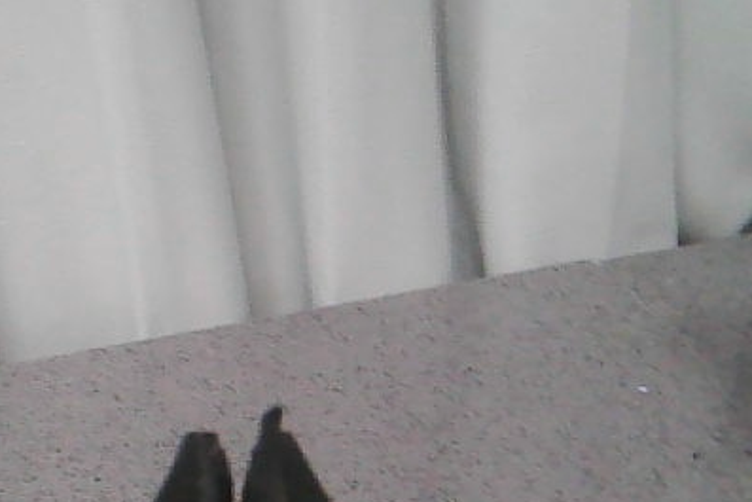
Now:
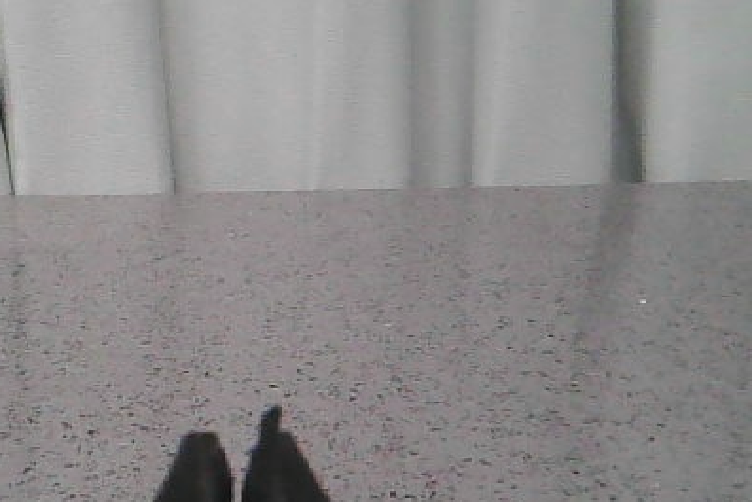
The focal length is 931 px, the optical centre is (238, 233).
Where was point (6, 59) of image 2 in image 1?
out of view
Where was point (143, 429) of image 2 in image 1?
out of view
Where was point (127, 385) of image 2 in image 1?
out of view
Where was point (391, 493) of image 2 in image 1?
out of view
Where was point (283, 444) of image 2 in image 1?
on the gripper
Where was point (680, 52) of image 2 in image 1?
[513, 147]
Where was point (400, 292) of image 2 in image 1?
out of view
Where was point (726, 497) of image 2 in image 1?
out of view
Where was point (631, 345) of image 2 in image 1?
out of view
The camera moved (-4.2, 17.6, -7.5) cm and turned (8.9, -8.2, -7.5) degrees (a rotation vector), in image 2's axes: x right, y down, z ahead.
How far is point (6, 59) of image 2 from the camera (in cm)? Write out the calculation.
Match in image 1: out of view, so can't triangulate
Depth by eye ≈ 59.4 cm
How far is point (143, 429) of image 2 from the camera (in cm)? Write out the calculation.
Match in image 1: out of view, so can't triangulate
Depth by eye ≈ 33.8 cm
